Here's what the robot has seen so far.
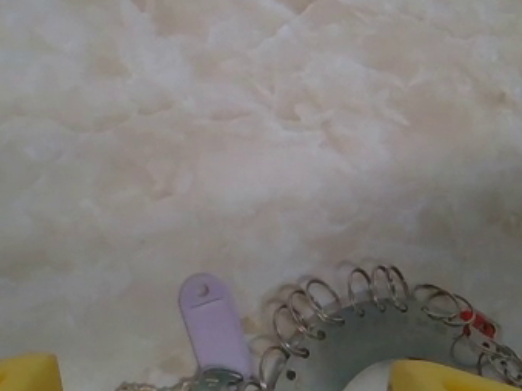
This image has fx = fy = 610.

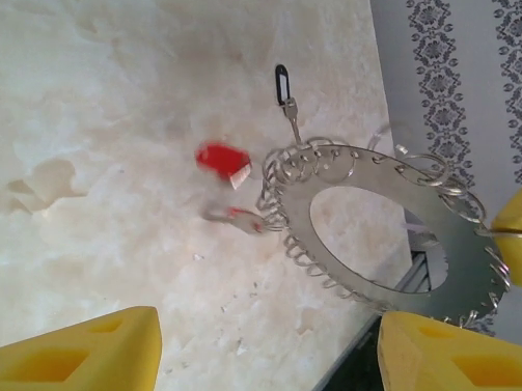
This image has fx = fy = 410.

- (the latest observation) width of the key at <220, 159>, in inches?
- around 1.1 in
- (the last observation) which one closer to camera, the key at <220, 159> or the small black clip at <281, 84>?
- the key
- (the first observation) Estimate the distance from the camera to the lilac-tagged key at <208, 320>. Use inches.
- around 10.2 in
